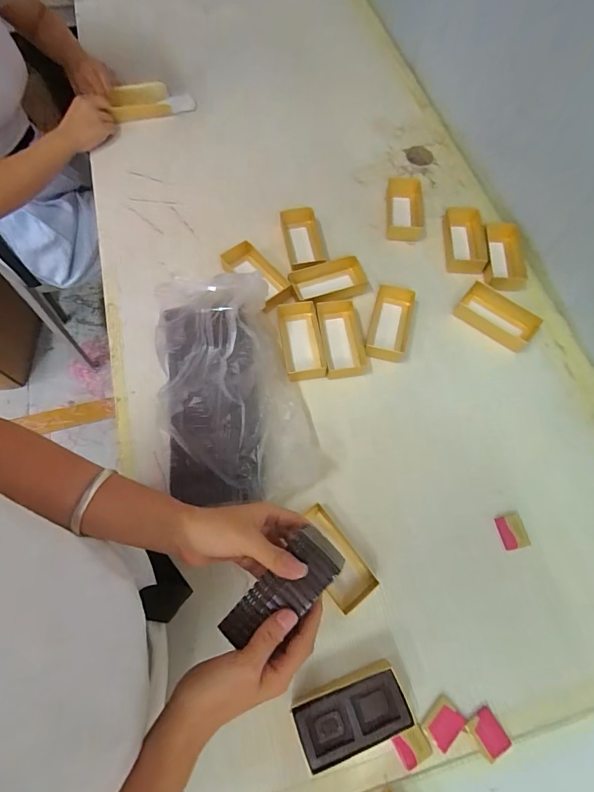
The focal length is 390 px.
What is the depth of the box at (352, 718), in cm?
41.2
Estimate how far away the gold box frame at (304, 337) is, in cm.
58.1
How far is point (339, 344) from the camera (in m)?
0.570
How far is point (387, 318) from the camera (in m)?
0.586
